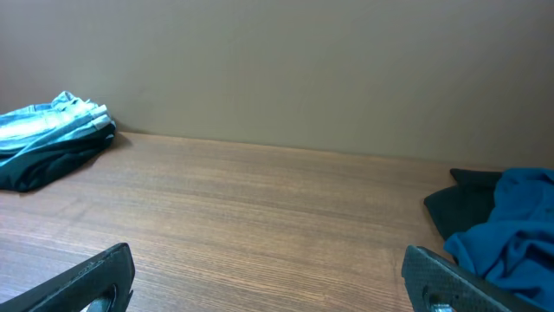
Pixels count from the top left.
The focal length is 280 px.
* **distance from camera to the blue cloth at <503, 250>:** 271 mm
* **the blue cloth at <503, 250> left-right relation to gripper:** right
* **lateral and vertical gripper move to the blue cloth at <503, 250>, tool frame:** right by 223 mm, down by 126 mm
